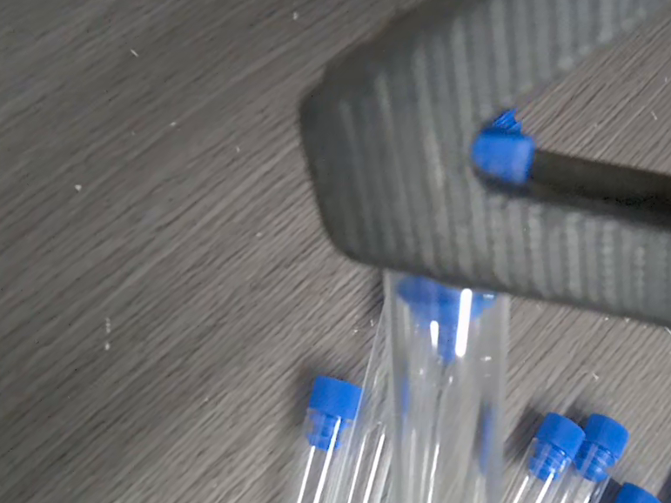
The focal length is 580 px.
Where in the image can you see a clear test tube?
(447, 467)

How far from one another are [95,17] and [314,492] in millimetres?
155

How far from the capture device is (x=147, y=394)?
18.2 cm

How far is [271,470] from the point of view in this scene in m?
0.181

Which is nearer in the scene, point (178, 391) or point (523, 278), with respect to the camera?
point (523, 278)

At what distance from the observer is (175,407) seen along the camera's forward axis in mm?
182

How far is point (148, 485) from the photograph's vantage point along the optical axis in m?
0.175

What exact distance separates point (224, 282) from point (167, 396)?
3.7 centimetres

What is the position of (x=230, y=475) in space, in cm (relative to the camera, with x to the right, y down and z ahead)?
(-3.2, 6.5, 17.9)

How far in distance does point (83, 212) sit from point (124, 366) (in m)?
0.045

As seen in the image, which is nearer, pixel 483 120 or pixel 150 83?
pixel 483 120

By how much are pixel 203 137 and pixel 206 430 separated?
8.8 cm

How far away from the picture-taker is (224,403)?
18.4cm

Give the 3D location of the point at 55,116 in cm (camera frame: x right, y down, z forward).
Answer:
(-8.2, -3.6, 19.8)

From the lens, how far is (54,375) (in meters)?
0.179

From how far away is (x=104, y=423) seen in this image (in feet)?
0.584

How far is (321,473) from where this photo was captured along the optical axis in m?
0.183

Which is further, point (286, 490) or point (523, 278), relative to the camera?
point (286, 490)
